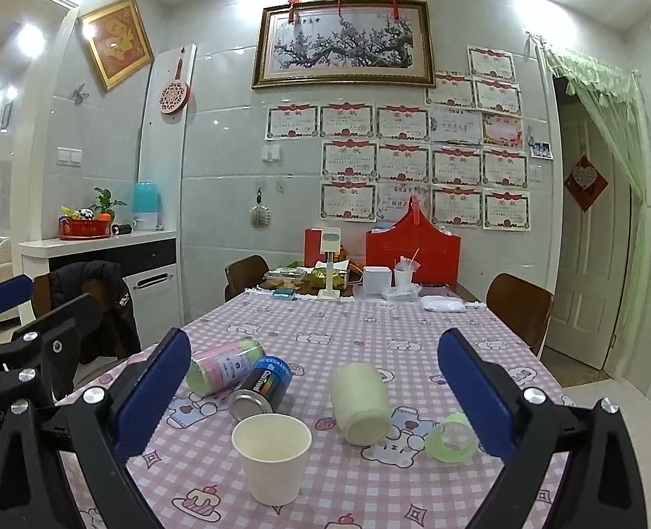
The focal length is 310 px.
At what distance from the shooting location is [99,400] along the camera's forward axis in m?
0.062

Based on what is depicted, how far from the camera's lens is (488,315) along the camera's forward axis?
2.792 feet

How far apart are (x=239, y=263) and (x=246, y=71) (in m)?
1.113

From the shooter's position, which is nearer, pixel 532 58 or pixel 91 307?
pixel 91 307

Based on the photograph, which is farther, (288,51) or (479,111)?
(288,51)

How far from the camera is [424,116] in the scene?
135.9 centimetres

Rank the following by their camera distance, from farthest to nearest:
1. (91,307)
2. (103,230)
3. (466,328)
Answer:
1. (103,230)
2. (466,328)
3. (91,307)

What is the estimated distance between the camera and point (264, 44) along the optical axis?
140.6cm

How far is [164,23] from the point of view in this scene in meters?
1.479

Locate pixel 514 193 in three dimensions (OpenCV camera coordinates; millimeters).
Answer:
(965, -340, 1340)

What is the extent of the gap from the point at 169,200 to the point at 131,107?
66.9 cm

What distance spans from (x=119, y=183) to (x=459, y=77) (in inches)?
78.32

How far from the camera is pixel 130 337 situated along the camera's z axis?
41.58 inches

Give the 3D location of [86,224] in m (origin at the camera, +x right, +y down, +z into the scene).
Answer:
(-1.056, -0.158, 1.068)

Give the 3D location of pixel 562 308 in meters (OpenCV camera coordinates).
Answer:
(1.900, 0.387, 1.938)

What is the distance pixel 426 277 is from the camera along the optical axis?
1284mm

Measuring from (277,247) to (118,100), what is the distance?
1.312 metres

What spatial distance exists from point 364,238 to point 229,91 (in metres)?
1.117

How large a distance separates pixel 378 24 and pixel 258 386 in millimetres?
1746

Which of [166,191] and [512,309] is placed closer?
[512,309]

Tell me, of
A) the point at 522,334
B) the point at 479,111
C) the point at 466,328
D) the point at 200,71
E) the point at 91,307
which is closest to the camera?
the point at 91,307

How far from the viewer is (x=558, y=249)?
4.372ft

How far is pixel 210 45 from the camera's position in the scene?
4.811 feet
